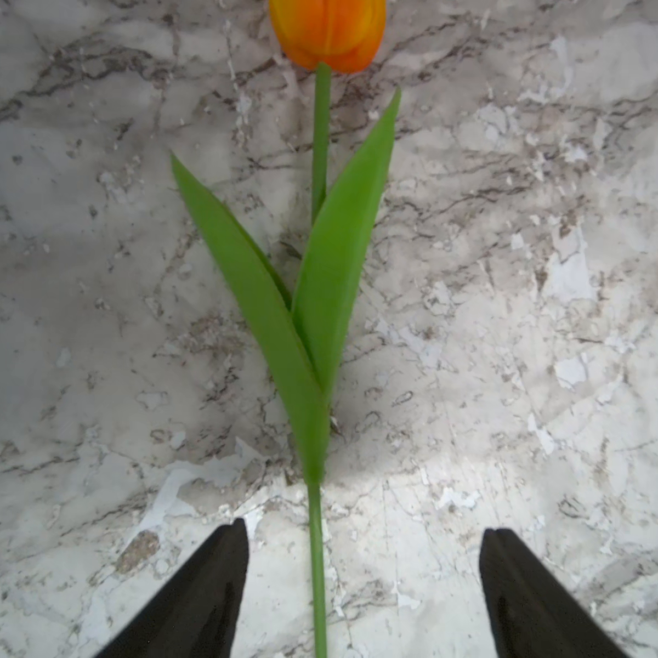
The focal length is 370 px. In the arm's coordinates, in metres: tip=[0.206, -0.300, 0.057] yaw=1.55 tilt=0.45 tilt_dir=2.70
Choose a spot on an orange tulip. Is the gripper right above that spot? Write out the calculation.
Orange tulip: at (327, 34)
Going straight down, the gripper lands at: (338, 467)
Gap right in the picture ≈ -0.008 m
Gap up in the picture ≈ 0.126 m
Picture right, in the arm's axes = (cos(yaw), sin(yaw)) = (cos(1.55), sin(1.55)) = (0.021, 1.000)
Picture up, in the arm's axes = (-sin(yaw), cos(yaw)) = (-1.000, 0.021)
Move = gap right × picture right + gap up × picture up = -0.008 × (0.021, 1.000) + 0.126 × (-1.000, 0.021) = (-0.126, -0.005) m
Goal = tip + move = (0.206, -0.300) + (-0.126, -0.005) = (0.080, -0.305) m
Distance to move = √((-0.126)² + (-0.005)²) = 0.126 m
Lined up (within 0.02 m)? 0.126 ≥ 0.02, so no
